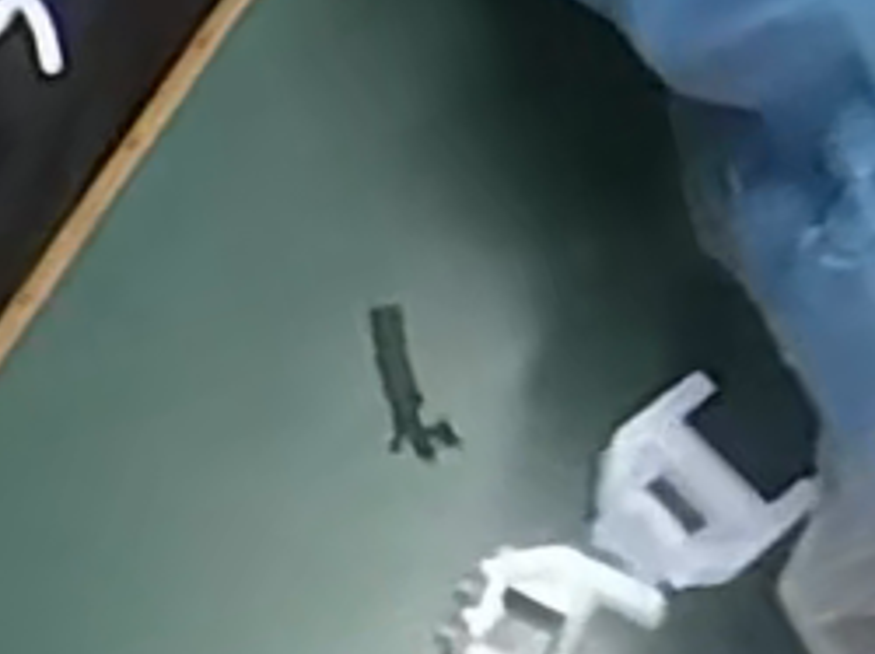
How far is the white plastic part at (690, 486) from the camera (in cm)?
25.2
